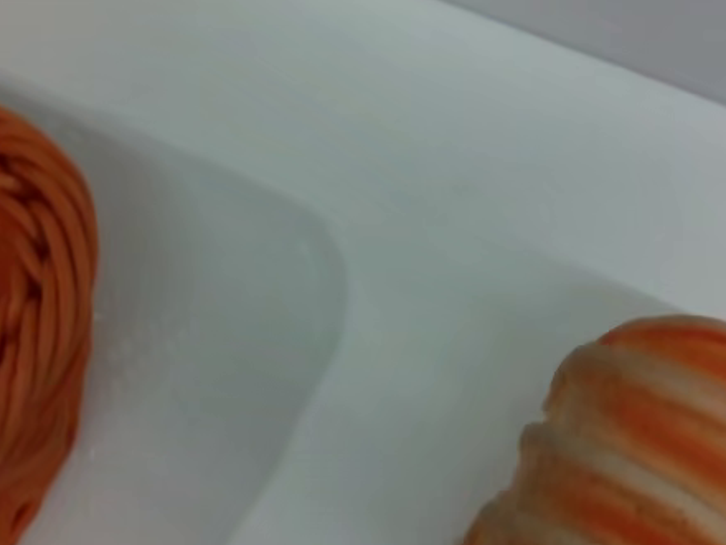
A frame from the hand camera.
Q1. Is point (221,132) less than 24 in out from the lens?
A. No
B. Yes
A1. B.

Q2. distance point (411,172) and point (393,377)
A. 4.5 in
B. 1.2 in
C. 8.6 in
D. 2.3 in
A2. D.

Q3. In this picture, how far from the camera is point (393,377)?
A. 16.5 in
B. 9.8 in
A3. B.

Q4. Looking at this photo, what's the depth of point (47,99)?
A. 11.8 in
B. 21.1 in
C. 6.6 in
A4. A.

